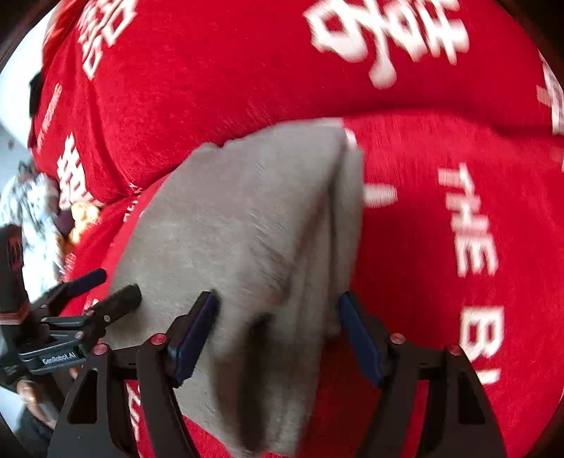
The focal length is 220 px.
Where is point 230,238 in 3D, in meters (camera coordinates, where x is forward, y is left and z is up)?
(0.127, 0.027, 0.001)

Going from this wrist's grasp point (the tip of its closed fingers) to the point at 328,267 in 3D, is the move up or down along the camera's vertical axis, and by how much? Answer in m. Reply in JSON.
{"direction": "up", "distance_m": 0.021}

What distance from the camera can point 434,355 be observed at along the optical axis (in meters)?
0.061

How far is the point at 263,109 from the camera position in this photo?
0.245m

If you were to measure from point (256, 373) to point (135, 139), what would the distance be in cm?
41.2

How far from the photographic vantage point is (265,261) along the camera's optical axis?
11.2 centimetres

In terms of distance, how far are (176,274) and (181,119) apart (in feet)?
0.836

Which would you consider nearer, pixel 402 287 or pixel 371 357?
pixel 371 357

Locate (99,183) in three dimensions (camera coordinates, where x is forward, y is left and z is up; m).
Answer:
(0.422, 0.475, 0.154)

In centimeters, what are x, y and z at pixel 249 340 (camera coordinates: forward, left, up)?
(9.8, 1.4, -4.8)

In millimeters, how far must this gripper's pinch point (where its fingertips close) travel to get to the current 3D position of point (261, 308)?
29

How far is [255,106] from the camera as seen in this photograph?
241 millimetres

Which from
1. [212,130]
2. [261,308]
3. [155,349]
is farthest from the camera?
[212,130]

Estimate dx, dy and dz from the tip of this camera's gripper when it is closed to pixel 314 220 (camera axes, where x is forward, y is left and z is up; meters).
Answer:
(0.003, -0.022, 0.049)

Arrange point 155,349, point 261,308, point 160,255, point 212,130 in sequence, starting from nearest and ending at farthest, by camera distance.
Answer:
1. point 155,349
2. point 261,308
3. point 160,255
4. point 212,130

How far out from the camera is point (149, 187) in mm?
429

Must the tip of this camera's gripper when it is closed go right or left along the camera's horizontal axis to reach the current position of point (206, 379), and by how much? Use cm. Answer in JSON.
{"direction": "left", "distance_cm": 3.7}

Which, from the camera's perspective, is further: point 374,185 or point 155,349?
point 374,185

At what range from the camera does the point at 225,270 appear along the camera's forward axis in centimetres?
11.7

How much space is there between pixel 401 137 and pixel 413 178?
7.1 centimetres

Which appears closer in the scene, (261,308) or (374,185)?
(261,308)

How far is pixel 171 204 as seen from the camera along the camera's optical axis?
183 millimetres

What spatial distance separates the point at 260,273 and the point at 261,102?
0.229 meters

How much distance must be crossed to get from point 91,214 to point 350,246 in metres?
0.822

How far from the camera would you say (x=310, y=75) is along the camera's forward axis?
19.0 centimetres

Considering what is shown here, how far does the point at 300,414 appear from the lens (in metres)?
0.085

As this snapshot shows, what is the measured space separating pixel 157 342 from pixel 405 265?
0.139m
